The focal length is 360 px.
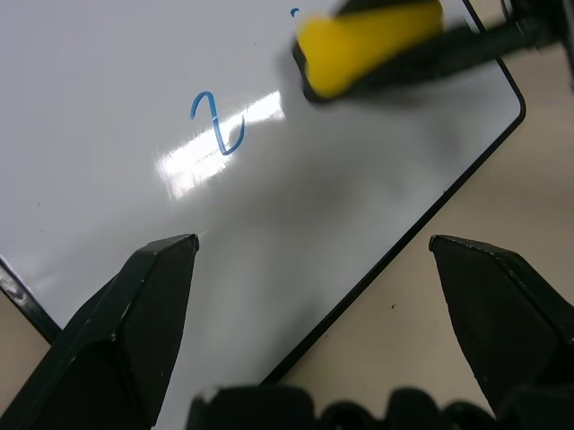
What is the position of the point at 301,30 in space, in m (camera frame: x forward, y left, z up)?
(0.147, -0.006, 0.078)

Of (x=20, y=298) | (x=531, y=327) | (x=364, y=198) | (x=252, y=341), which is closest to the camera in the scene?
(x=531, y=327)

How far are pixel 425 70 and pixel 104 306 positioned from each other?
0.468ft

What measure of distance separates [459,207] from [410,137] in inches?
1.91

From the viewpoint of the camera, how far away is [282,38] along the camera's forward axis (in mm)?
164

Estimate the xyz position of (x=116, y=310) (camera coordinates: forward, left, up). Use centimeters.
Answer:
(6.2, 3.0, -1.7)

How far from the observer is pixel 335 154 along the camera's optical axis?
0.168 metres

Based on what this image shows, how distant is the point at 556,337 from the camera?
6.1 cm

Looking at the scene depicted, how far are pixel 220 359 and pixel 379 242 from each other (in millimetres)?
91

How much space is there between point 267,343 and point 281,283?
0.025 meters

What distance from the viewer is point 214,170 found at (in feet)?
0.472

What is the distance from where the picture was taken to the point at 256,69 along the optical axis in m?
0.157

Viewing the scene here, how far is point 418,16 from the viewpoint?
14.7 centimetres

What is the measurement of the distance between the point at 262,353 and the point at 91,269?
0.071 meters

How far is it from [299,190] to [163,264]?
3.55 inches

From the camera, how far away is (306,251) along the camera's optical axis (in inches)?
6.13

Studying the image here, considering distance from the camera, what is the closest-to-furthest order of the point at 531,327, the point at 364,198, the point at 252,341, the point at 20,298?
1. the point at 531,327
2. the point at 20,298
3. the point at 252,341
4. the point at 364,198

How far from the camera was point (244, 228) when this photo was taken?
14.6 centimetres

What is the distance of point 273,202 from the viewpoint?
6.00 inches

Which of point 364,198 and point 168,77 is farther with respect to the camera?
point 364,198

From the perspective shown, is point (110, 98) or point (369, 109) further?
point (369, 109)

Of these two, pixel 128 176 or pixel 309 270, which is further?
pixel 309 270

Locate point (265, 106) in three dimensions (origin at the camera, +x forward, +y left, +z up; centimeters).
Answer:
(15.6, 1.0, 4.9)
